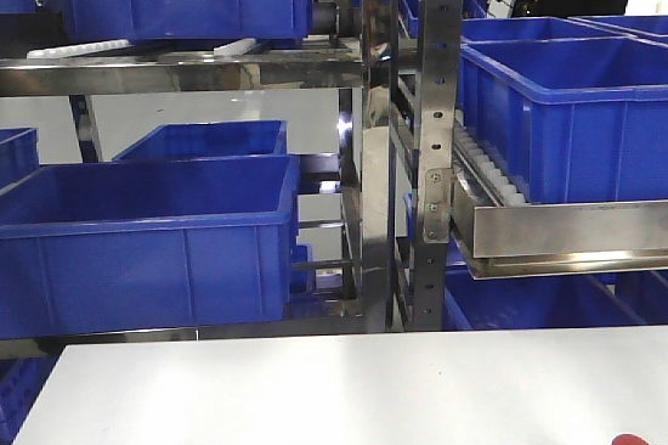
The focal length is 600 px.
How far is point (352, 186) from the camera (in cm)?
160.0
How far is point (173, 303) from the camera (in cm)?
87.6
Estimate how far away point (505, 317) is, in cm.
140.4
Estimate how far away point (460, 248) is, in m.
0.865
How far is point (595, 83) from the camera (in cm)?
119.6
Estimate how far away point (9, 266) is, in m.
0.839
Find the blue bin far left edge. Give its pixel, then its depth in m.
(13, 152), 1.358 m
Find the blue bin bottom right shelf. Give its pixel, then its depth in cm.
(583, 299), 135.9 cm
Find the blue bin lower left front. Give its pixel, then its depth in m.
(81, 246), 0.841 m
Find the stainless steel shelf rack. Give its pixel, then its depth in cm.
(419, 226), 90.2 cm
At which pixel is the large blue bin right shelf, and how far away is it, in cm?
(564, 119), 73.8 cm
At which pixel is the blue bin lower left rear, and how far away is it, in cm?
(226, 139), 158.4 cm
